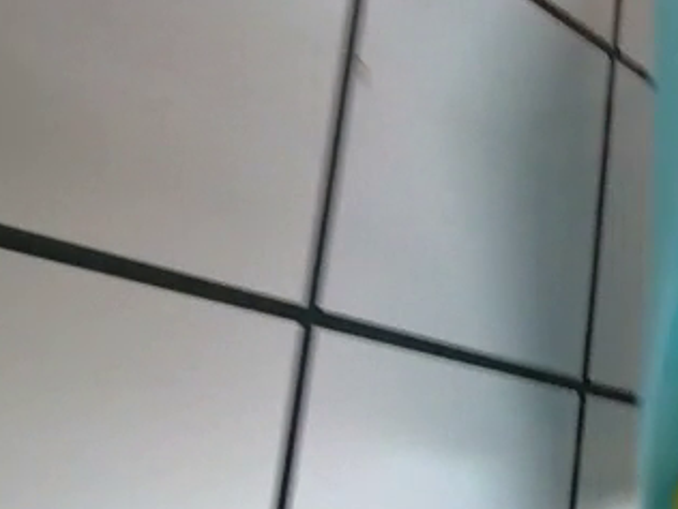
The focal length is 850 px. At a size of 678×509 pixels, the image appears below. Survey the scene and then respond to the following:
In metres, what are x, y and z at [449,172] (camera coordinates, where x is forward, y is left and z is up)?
(0.206, -0.026, 0.019)

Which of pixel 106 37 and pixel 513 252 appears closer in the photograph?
pixel 106 37

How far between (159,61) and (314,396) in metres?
0.072

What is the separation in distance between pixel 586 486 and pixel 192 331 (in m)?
0.134

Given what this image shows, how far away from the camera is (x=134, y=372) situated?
14.8 centimetres

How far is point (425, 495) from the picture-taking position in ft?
0.634

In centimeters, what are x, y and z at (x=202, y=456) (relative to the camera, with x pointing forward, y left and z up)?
(15.6, 2.5, -3.8)

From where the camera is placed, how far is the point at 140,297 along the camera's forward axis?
15.0 cm

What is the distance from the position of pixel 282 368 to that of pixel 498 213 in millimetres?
78

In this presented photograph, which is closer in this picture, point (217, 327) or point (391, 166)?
point (217, 327)

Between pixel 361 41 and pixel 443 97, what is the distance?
0.028 m

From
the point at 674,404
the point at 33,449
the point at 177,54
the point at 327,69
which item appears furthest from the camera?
the point at 674,404

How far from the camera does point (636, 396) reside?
255mm

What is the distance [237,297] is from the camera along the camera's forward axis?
163mm

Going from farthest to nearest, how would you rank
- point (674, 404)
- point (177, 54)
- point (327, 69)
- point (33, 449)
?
point (674, 404) > point (327, 69) > point (177, 54) > point (33, 449)

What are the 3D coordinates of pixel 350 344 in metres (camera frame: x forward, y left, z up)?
(0.181, -0.002, -0.019)

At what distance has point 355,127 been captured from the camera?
0.613 feet

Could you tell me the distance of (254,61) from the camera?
17.0 centimetres

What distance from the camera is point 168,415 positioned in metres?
0.152

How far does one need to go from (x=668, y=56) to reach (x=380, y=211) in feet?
0.310

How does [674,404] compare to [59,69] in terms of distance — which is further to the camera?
[674,404]

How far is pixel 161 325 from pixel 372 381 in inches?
2.10

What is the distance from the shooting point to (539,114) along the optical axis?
23.1 cm
